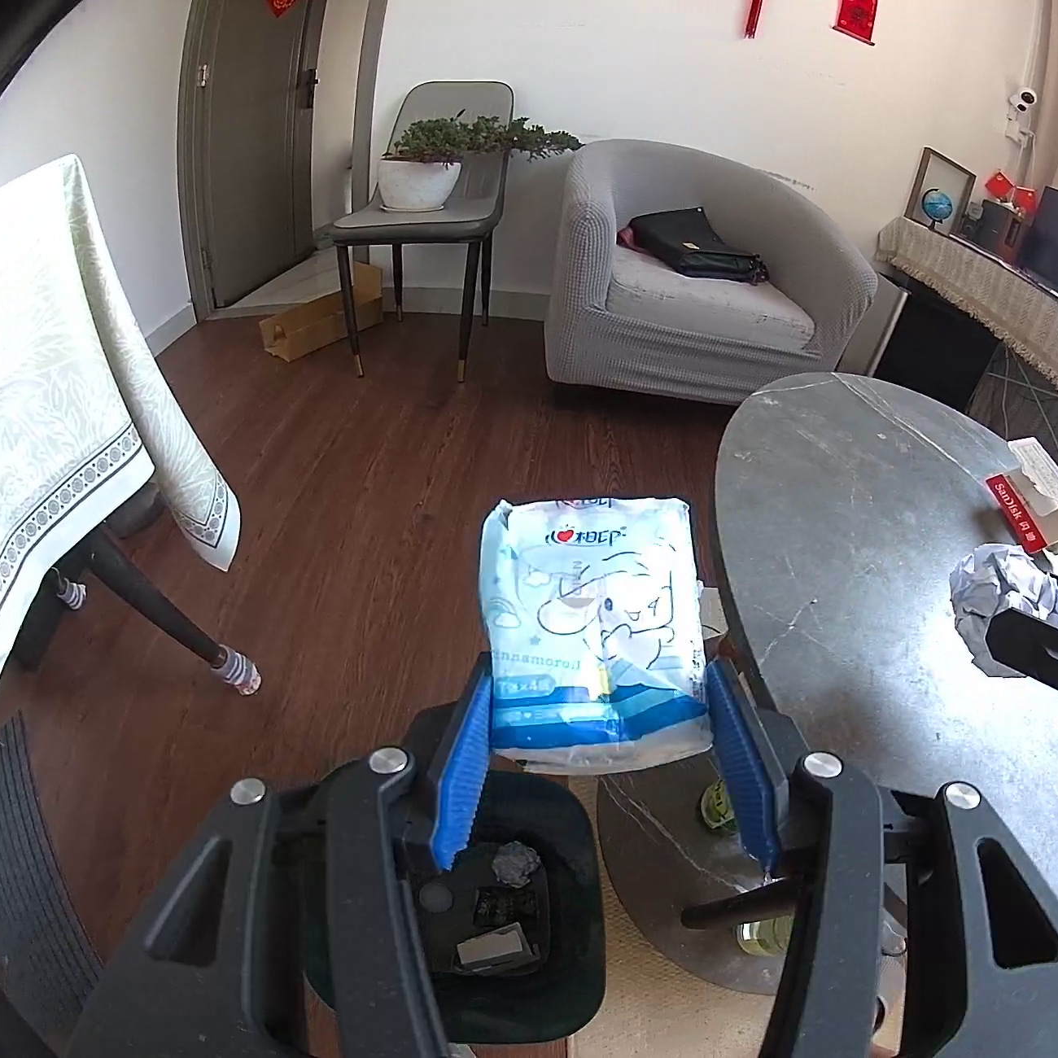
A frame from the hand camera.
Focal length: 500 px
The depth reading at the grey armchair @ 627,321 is 0.97 m.
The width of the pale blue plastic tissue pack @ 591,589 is 0.05 m.
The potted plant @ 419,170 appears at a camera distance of 0.91 m.
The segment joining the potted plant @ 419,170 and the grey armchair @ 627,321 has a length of 0.67 m.
